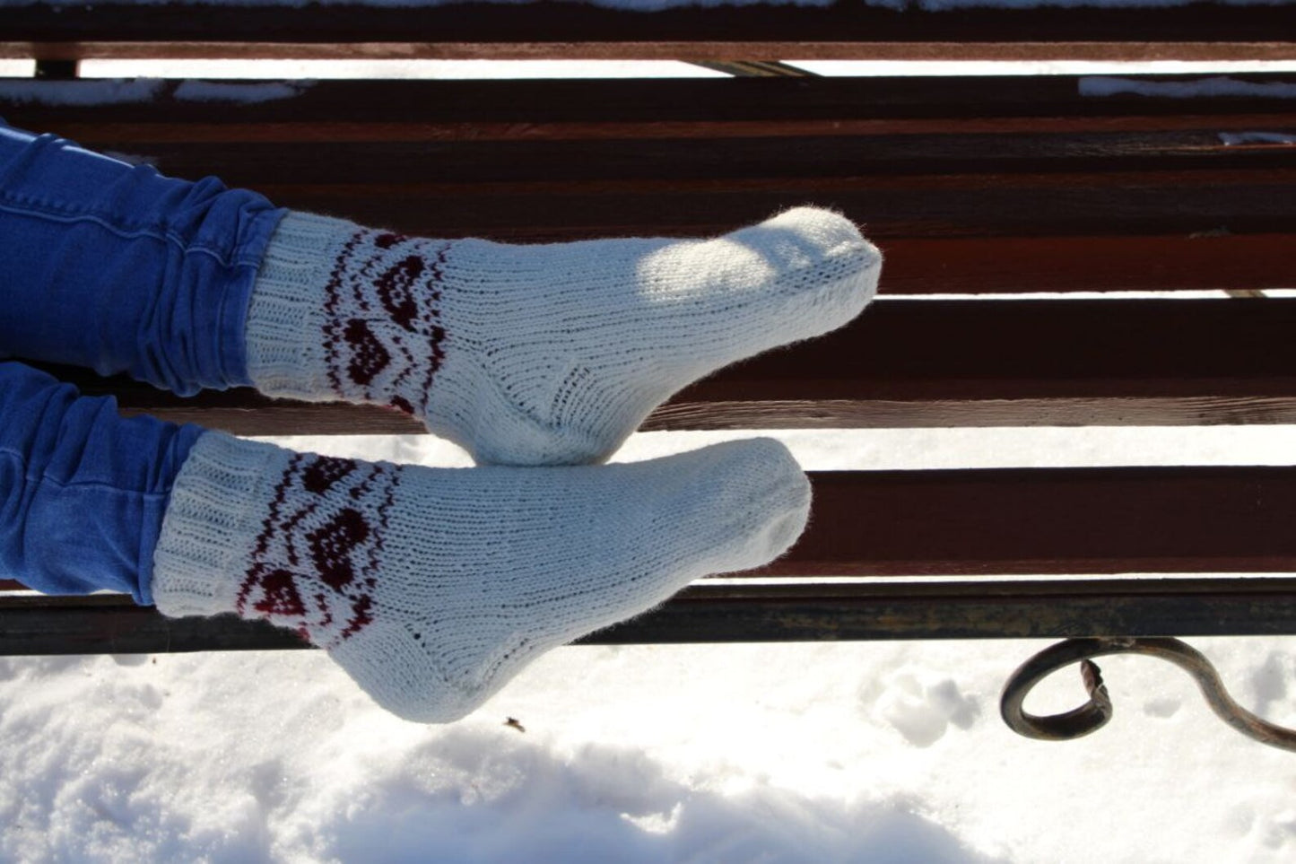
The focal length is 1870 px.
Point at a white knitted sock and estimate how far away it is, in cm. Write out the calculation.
Location: (457, 552)
Edges: (157, 572), (800, 531)
Size in the image = √((800 - 157)² + (572 - 531)²) = 644 px
True size ≈ 32.0 cm
Distance = focal length × true size / size in the image = 1870 × 32.0 / 644 = 92.9 cm
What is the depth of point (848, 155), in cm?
102.8
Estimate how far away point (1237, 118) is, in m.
1.089
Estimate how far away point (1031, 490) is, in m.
0.982
